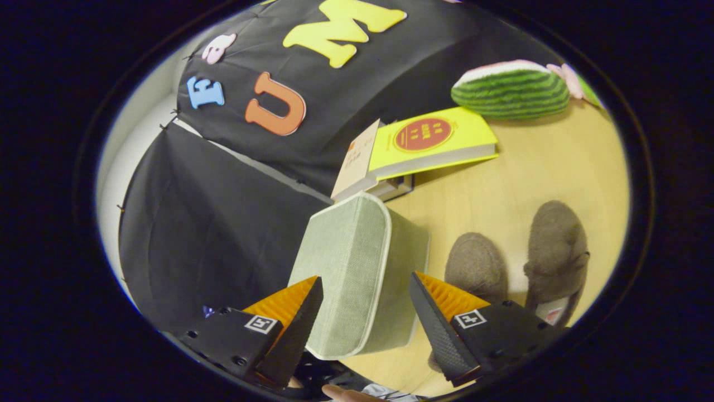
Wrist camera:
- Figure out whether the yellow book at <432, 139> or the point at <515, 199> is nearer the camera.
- The point at <515, 199>
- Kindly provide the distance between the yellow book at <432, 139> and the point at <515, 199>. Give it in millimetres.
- About 215 mm
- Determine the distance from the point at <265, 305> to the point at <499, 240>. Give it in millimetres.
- About 290 mm
